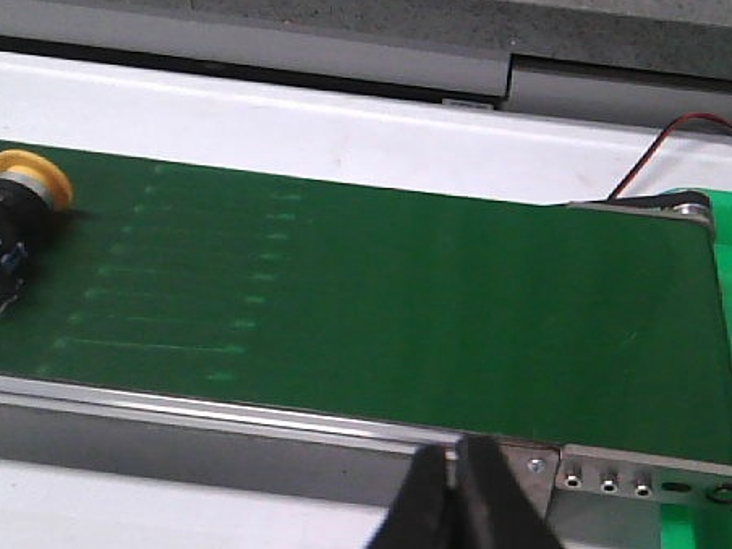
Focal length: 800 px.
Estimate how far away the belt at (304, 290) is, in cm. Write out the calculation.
Real span ≈ 32.3 cm
Edges: (39, 257), (728, 344)
Span in the image = sqrt((728 - 39)^2 + (344 - 257)^2) = 694 px
Depth = focal length * real span / span in the image = 800 * 32.3 / 694 = 37.2 cm
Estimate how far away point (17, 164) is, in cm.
37.9
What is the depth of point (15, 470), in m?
0.377
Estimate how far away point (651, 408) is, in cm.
33.8
